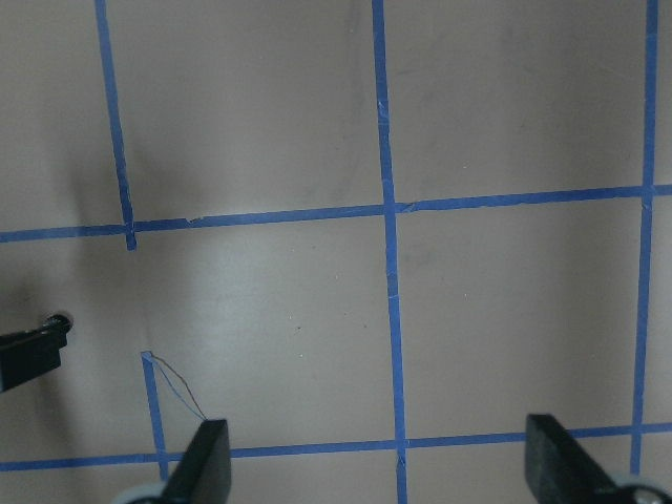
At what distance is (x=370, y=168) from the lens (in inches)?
17.62

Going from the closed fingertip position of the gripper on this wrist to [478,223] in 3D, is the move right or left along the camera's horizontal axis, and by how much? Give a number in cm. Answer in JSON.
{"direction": "right", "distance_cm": 11.9}

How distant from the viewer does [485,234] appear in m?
0.457

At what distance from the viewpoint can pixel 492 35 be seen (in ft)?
1.395

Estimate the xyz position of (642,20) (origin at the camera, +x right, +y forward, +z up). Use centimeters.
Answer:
(26.4, 42.1, 20.2)

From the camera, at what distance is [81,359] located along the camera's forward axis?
485 mm

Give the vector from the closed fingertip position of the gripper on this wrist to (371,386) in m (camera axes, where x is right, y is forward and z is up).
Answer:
(0.021, 0.326, -0.077)

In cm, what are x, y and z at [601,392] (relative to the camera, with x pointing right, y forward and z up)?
(26.1, 48.4, -13.9)

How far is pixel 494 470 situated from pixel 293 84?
42.9 centimetres

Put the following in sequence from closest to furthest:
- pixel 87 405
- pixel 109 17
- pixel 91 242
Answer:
pixel 109 17, pixel 91 242, pixel 87 405

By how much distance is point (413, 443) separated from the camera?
49.7 centimetres

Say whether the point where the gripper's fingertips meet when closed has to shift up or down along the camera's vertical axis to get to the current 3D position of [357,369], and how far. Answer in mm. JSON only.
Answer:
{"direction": "down", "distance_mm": 58}

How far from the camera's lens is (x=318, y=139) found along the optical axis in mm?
443

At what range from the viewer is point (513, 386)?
0.484 metres

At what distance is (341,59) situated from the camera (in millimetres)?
430

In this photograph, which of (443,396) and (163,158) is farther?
(443,396)

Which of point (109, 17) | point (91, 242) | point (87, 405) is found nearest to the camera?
point (109, 17)

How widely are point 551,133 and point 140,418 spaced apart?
48.4 cm

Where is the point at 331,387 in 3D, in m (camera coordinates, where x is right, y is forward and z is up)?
(-0.007, 0.487, -0.136)

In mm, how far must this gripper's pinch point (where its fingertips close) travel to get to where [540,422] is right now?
51

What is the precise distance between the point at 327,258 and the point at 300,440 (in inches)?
7.51

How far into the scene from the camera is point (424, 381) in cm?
48.4

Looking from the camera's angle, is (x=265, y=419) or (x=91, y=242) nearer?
(x=91, y=242)

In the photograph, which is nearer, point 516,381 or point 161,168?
point 161,168

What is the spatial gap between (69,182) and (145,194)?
71 mm

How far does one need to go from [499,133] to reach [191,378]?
37.6 cm

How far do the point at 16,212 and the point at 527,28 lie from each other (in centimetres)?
49.6
